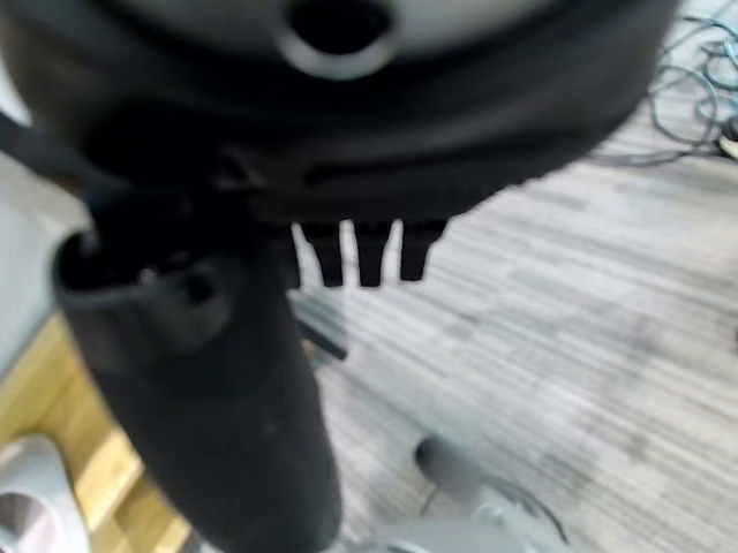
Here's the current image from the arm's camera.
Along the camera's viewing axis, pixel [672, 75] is 64.2 centimetres out.
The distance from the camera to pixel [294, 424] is 6.2 centimetres.
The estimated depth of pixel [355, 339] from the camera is 70.6 centimetres.
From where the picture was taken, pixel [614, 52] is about 4.3 centimetres away.
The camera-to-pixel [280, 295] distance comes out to 6.0 centimetres.
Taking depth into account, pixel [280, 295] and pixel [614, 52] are 5.7 centimetres apart.
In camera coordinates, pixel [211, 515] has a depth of 6.4 centimetres.
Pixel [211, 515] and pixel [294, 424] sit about 2.4 centimetres from each other.
